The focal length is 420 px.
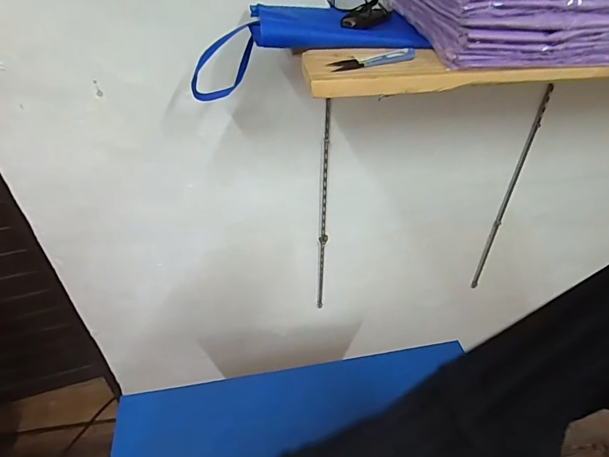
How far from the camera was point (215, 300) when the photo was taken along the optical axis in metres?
1.299

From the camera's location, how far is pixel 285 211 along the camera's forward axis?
1.065m

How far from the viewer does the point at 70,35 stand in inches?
29.13

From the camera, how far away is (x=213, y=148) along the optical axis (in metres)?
0.910

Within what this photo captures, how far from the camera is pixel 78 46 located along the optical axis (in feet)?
2.464

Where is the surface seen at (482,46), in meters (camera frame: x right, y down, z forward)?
(0.220, -0.225, 0.525)

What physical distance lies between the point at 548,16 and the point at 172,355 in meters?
1.325

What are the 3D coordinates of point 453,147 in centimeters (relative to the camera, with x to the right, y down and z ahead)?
(40.5, -22.0, 115.0)

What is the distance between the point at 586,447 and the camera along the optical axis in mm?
1509

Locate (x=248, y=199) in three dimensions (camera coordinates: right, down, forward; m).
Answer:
(-0.135, -0.071, 1.032)

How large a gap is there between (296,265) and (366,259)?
1.001ft

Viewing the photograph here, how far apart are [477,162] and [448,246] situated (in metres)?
0.297

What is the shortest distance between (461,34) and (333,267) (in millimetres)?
981

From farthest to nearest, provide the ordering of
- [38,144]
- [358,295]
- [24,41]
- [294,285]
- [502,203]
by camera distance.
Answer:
[358,295], [294,285], [502,203], [38,144], [24,41]

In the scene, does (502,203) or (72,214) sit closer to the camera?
(72,214)

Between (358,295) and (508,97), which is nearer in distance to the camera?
(508,97)

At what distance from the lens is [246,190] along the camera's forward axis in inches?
39.63

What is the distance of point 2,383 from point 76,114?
48.29 inches

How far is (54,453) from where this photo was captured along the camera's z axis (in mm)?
1502

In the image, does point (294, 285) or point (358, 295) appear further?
point (358, 295)

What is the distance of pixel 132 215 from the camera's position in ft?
3.370

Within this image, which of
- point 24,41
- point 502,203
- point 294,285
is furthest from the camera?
point 294,285

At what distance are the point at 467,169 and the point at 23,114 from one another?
104.6cm
